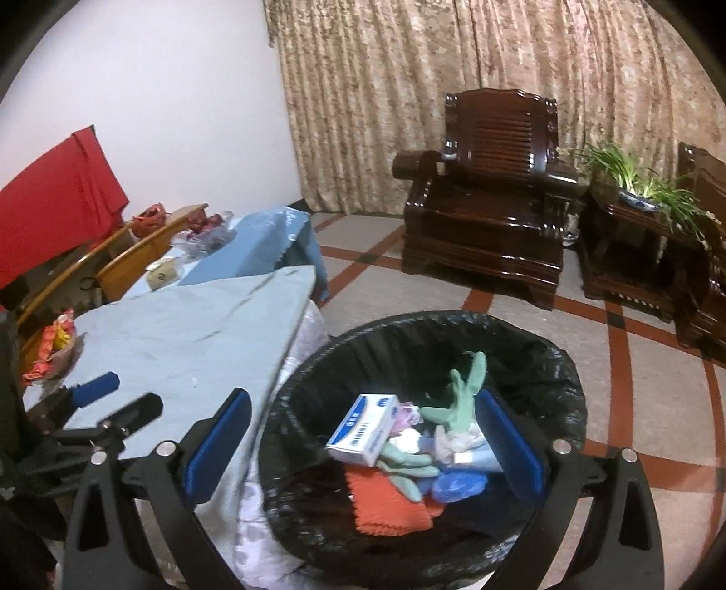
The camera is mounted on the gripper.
Could you check if point (494,299) is closer to the camera than 300 centimeters?
yes
Where in the image can you see a black-lined trash bin?
(558,363)
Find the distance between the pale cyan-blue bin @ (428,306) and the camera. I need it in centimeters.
no pale cyan-blue bin in this image
